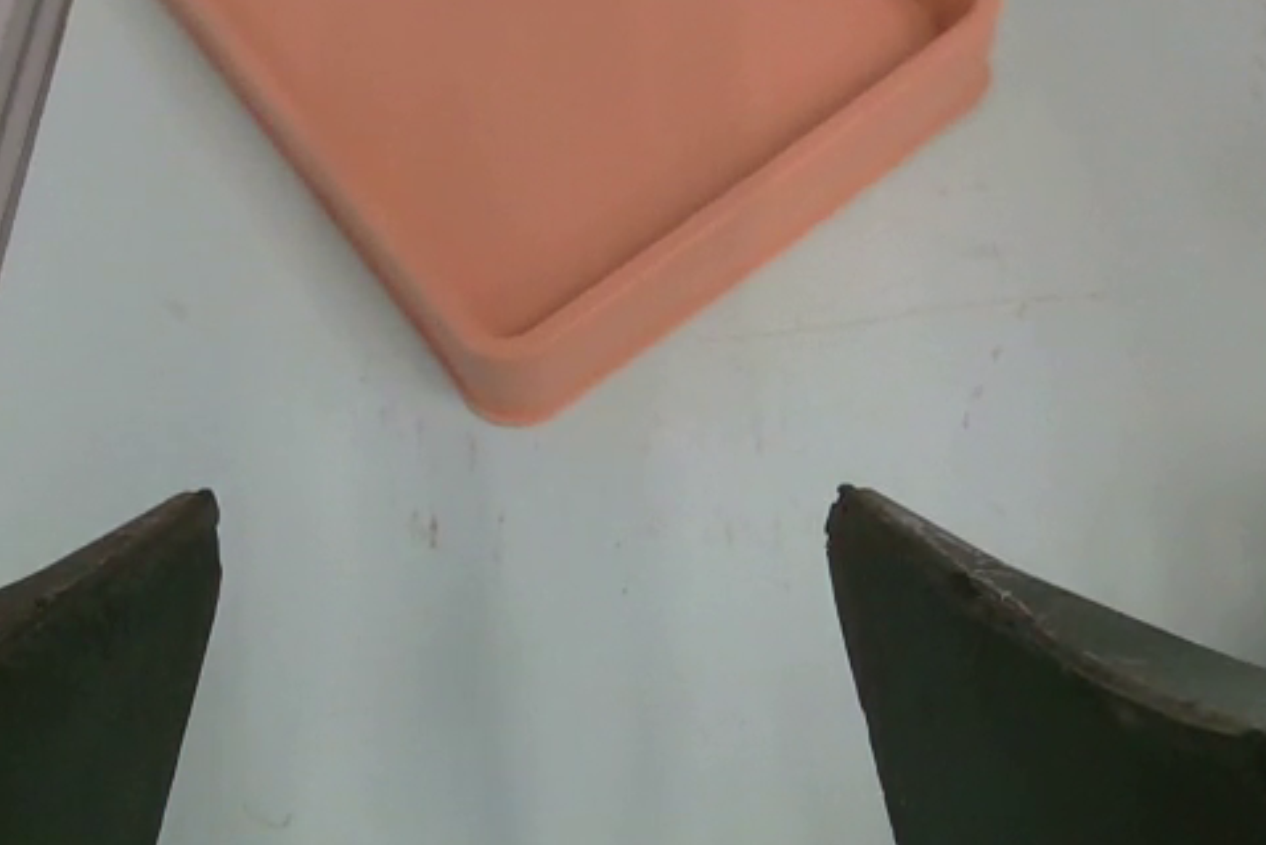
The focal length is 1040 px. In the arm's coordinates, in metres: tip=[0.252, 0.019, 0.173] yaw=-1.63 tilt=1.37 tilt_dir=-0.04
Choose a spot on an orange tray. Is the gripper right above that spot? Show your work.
Orange tray: at (576, 30)
Where the gripper would land: (601, 726)
Error right in the image ≈ 0.001 m
Error up in the image ≈ 0.249 m
Image right, in the arm's axes = (cos(yaw), sin(yaw)) = (cos(-1.63), sin(-1.63)) = (-0.059, -0.998)
Image up, in the arm's axes = (-sin(yaw), cos(yaw)) = (0.998, -0.059)
Move = error right · image right + error up · image up = 0.001 · (-0.059, -0.998) + 0.249 · (0.998, -0.059) = (0.248, -0.016) m
New position = tip + move = (0.252, 0.019) + (0.248, -0.016) = (0.500, 0.003) m
Length of the move = √(0.248² + (-0.016)²) = 0.249 m
Lined up (within 0.02 m)? 0.249 ≥ 0.02, so no
